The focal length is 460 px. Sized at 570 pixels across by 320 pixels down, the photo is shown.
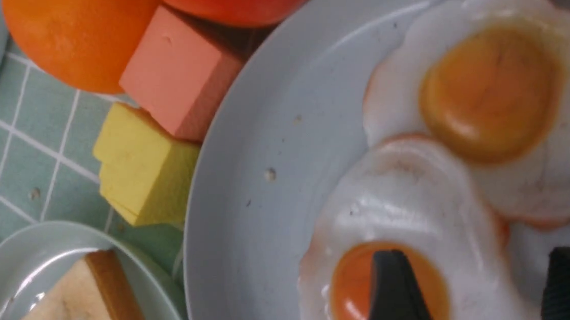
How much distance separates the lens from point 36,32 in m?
0.185

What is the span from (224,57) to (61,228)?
0.133m

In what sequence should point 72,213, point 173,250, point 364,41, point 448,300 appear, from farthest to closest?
point 72,213, point 173,250, point 364,41, point 448,300

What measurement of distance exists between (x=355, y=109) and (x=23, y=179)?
0.217 metres

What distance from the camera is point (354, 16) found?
173 mm

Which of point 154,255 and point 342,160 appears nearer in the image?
point 342,160

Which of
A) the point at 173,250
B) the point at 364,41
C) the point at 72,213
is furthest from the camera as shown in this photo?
the point at 72,213

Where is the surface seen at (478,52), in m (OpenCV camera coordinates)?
(0.060, -0.034, 0.145)

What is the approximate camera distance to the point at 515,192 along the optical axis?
0.139m

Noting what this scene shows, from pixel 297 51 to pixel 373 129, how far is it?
0.152 feet

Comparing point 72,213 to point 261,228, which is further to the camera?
point 72,213

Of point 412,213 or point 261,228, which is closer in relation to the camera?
point 412,213

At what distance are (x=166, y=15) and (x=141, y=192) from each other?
6.8cm

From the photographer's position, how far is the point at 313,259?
0.521 feet

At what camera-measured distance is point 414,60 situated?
0.521ft

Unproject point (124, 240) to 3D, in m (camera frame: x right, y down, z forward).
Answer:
(-0.080, 0.040, 0.230)

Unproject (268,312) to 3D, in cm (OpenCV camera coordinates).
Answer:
(-0.6, 6.1, 18.2)

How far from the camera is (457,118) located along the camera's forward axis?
0.140 m

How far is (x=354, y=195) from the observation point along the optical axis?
0.155 m

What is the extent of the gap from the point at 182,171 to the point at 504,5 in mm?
128

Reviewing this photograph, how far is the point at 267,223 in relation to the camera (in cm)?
18.8

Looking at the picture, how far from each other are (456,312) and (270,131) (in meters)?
0.097

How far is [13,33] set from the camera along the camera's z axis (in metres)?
0.194
